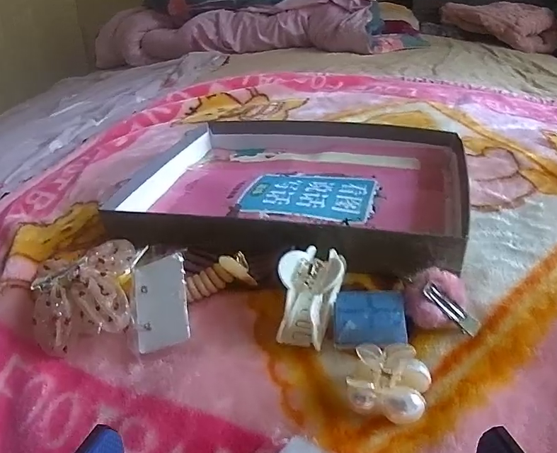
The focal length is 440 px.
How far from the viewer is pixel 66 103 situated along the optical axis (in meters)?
1.13

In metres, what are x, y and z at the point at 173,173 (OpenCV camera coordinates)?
(-0.116, -0.062, 0.476)

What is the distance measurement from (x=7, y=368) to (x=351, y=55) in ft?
4.12

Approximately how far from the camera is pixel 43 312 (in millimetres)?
268

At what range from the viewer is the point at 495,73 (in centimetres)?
100.5

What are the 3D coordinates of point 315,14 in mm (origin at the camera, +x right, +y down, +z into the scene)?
(112, -722, 1344)

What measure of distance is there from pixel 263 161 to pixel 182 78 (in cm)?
73.1

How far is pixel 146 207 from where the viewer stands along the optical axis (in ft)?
1.42

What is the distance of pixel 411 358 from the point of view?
21.6 cm

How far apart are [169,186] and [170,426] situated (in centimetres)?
29.8

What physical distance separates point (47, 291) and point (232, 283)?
0.14 meters

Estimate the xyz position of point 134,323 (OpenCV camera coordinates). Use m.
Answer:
(-0.099, 0.063, 0.281)

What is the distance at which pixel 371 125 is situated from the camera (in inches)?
18.97

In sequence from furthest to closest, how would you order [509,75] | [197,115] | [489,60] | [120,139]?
[489,60] > [509,75] > [197,115] > [120,139]

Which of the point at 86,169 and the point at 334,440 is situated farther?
the point at 86,169

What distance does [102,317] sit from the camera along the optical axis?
0.863 ft

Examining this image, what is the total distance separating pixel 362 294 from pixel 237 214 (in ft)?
0.56

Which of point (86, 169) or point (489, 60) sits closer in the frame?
point (86, 169)

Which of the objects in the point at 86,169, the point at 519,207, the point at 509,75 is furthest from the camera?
the point at 509,75

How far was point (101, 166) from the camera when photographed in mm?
561

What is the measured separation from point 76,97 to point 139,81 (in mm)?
220

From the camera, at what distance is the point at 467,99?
71.1 centimetres
